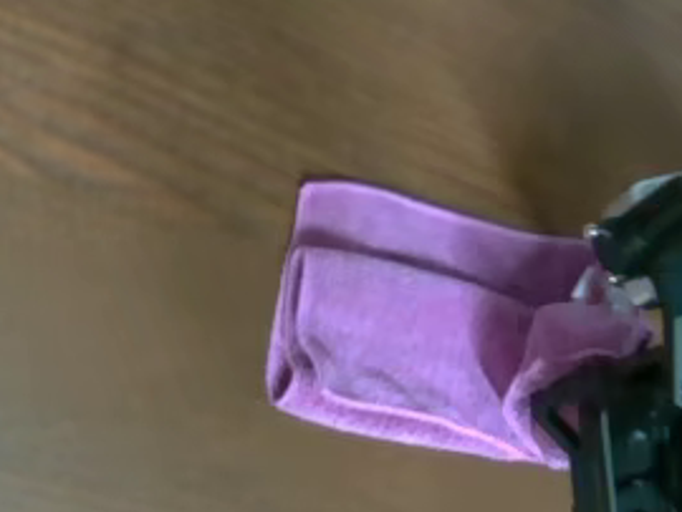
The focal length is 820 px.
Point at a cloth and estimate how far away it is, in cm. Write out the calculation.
Position in the image: (433, 326)
Edge pixels: (429, 444), (484, 224)
Apparent size = √((484 - 429)² + (444 - 224)²) = 227 px
Actual size ≈ 12.4 cm
Depth = focal length × actual size / apparent size = 820 × 12.4 / 227 = 44.8 cm
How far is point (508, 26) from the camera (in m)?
0.45
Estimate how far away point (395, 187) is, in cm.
42.9
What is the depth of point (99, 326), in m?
0.38
